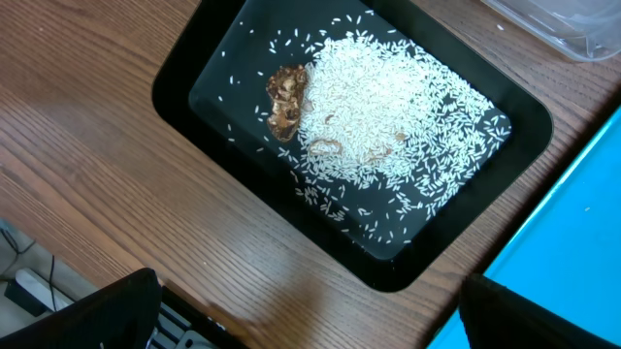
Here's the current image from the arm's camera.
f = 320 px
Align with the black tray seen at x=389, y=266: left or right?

Right

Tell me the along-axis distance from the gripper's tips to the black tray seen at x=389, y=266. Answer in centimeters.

15.1 cm

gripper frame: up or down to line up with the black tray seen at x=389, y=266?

Down

